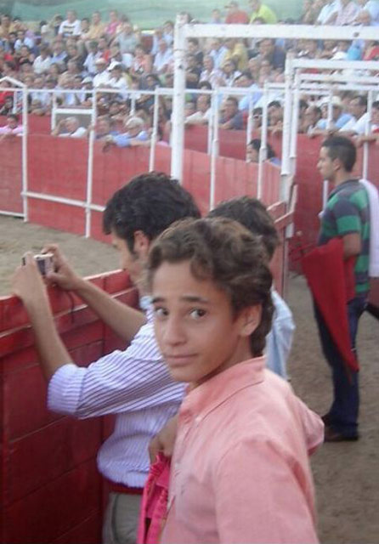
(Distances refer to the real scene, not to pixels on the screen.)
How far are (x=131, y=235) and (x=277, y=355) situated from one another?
66 centimetres

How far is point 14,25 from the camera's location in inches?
803

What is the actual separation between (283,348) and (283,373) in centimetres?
8

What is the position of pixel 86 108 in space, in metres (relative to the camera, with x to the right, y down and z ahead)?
(-1.50, -2.37, 13.62)

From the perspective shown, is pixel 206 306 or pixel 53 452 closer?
pixel 206 306

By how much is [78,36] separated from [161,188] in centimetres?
1756

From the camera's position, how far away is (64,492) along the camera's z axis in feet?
7.58

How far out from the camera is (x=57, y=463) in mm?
2270

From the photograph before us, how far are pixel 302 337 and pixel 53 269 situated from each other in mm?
4662

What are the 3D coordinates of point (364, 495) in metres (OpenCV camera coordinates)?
(0.70, 0.90, 3.77)

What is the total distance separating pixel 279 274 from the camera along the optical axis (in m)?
5.86

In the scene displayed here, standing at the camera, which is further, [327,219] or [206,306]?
[327,219]

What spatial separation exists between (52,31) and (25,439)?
18642mm

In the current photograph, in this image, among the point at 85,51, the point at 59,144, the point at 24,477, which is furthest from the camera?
the point at 85,51

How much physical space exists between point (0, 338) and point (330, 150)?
292 centimetres

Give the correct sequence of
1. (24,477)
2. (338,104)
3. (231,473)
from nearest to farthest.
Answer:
(231,473)
(24,477)
(338,104)

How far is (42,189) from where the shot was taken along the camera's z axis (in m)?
12.5

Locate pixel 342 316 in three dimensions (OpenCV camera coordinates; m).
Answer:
(0.71, 0.21, 4.35)

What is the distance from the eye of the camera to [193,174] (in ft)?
29.9

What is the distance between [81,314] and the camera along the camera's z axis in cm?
228

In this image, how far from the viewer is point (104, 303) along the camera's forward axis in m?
2.21

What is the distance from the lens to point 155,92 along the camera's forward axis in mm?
10250

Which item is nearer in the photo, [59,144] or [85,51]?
[59,144]
